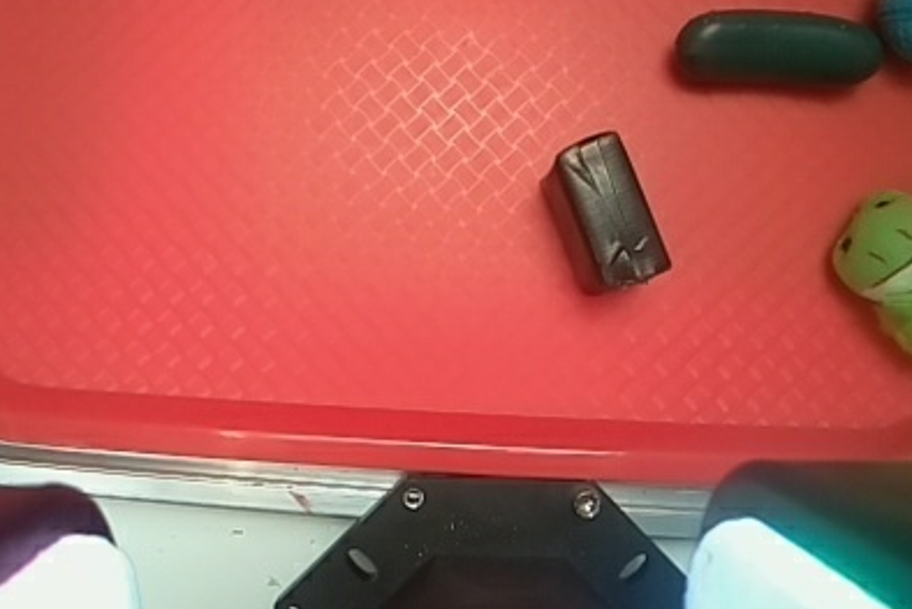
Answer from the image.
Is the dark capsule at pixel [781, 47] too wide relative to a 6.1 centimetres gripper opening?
no
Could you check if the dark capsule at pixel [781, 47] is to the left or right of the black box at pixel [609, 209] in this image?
right
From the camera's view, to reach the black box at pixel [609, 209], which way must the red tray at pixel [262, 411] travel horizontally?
right
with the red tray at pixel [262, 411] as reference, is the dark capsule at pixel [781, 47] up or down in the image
up
